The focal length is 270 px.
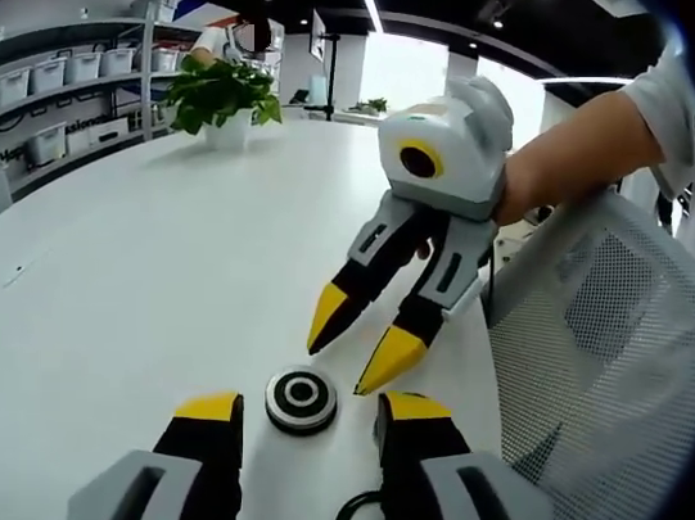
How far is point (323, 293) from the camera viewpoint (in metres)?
0.185

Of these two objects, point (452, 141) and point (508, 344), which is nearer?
point (452, 141)

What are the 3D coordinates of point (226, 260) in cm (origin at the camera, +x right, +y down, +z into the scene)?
(-12.7, -0.1, 26.7)

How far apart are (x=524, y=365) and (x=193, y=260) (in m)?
0.346

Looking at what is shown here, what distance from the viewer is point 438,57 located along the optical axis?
13.600 feet

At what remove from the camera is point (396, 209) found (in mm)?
196

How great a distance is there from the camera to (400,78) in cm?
452.7

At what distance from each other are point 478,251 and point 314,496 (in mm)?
168

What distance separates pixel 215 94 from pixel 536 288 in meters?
0.778

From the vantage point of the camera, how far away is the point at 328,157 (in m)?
0.719

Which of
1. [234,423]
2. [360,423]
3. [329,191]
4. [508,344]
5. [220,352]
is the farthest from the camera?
[329,191]

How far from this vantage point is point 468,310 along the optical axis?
25.9 centimetres

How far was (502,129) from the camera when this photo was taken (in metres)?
0.121

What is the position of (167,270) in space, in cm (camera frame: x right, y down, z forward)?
(-18.4, 0.9, 23.7)

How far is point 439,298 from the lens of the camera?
14.7cm

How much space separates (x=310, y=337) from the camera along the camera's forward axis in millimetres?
175

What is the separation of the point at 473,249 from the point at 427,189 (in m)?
0.046

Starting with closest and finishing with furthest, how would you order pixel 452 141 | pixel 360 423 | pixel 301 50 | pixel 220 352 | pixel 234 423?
pixel 234 423
pixel 452 141
pixel 360 423
pixel 220 352
pixel 301 50

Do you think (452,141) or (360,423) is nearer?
(452,141)

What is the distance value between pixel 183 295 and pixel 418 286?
0.198 meters

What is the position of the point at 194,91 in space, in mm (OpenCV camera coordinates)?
(-385, -449, 529)

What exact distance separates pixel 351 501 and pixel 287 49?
6252 mm

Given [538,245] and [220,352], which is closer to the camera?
[220,352]
